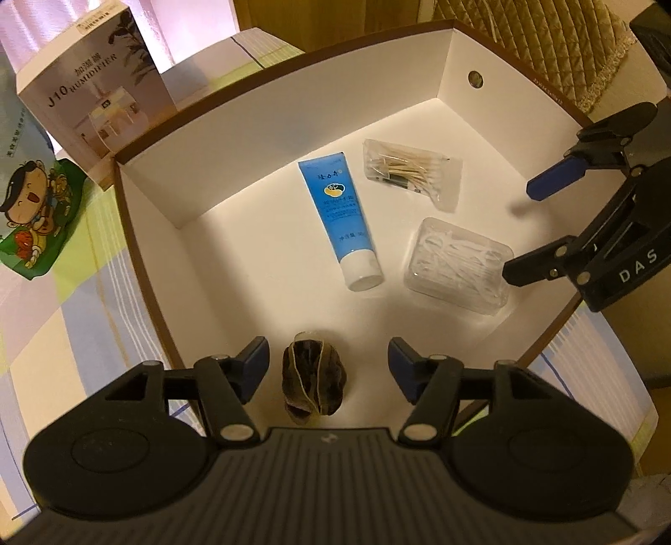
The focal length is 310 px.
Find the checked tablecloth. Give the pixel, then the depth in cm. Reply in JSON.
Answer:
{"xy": [63, 315], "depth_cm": 24.7}

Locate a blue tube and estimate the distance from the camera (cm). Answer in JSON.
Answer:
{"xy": [339, 218], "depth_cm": 25.0}

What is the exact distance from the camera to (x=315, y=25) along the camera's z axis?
0.49 metres

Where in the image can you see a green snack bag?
(29, 209)

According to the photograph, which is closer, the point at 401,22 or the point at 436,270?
the point at 436,270

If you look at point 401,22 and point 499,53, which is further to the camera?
point 401,22

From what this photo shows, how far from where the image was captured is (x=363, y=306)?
0.24 m

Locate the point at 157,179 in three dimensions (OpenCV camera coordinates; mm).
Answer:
(-134, -69, 211)

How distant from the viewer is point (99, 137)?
0.24 m

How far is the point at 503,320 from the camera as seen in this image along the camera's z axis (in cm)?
23.3

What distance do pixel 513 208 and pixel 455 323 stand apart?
0.453 ft

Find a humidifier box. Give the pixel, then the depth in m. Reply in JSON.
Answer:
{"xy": [92, 92], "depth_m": 0.202}

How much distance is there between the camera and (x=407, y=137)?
0.30 metres

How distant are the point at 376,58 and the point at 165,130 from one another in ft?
0.61

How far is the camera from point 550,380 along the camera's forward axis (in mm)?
212

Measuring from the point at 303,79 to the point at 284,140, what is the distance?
0.209 feet

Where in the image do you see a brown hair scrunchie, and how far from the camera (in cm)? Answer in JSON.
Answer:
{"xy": [312, 384], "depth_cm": 17.4}

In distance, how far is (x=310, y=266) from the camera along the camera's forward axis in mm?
257

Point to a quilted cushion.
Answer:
(541, 37)

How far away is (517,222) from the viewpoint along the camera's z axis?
10.46 inches

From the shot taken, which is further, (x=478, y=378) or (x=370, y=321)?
(x=370, y=321)

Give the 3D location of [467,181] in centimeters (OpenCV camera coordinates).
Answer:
(13.8, -8.6, 28.3)

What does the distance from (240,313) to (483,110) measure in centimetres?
31.7
